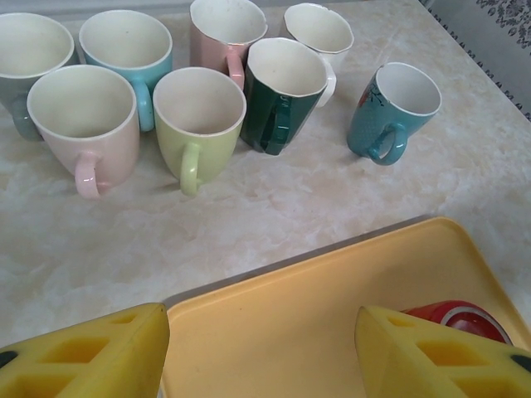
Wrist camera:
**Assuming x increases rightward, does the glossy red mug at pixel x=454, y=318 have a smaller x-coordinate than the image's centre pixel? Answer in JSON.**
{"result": "no"}

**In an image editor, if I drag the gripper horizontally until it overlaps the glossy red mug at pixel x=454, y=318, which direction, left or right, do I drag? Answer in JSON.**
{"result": "right"}

